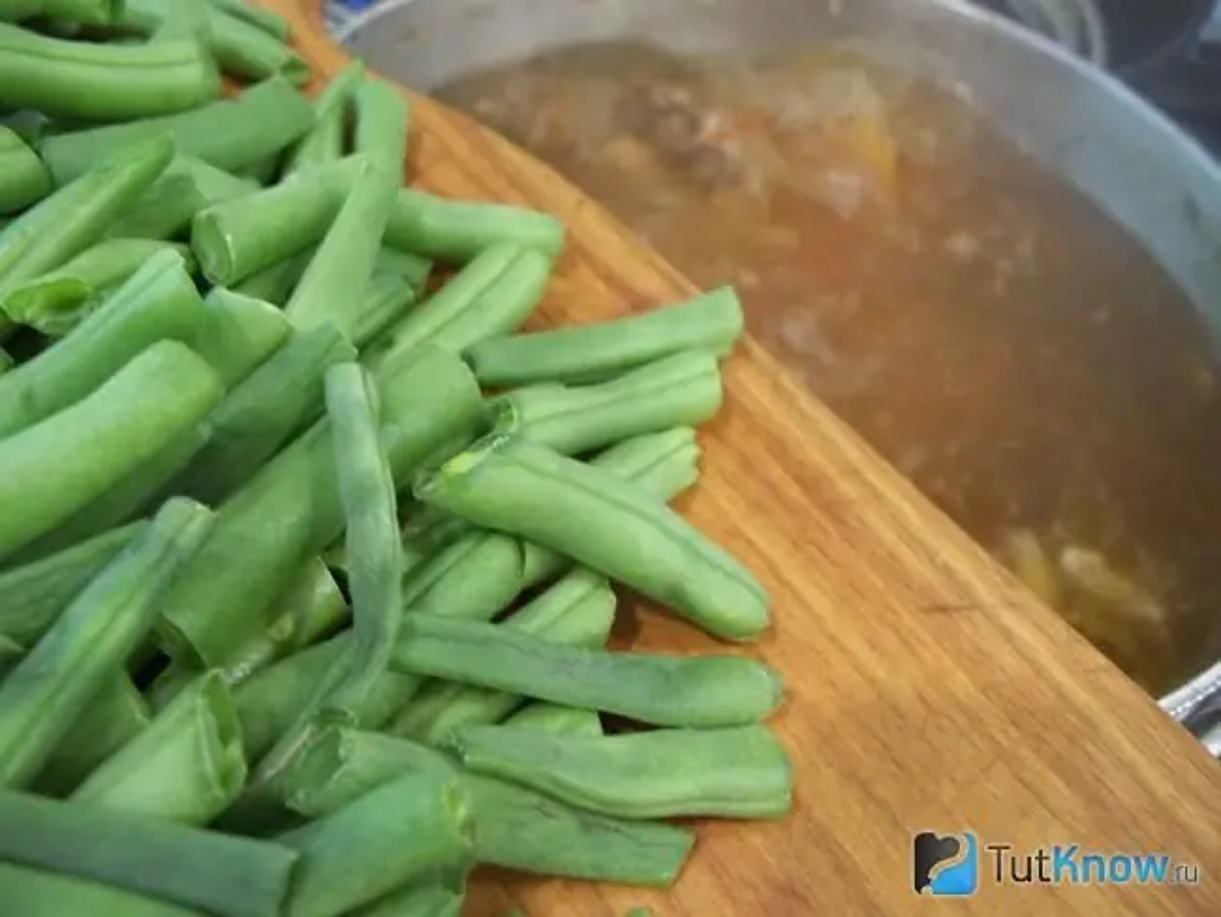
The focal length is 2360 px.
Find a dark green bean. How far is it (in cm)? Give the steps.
Pixel: (590, 675)
Edges: (399, 645), (778, 701)
Apparent size = sqrt((778 - 399)**2 + (701 - 645)**2) = 383 px
True size ~ 4.5 cm
Distance from the camera = focal length * true size / apparent size = 2360 * 4.5 / 383 = 27.7 cm
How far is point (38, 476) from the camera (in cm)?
26.1
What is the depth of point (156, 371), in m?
0.27
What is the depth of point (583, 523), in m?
0.29
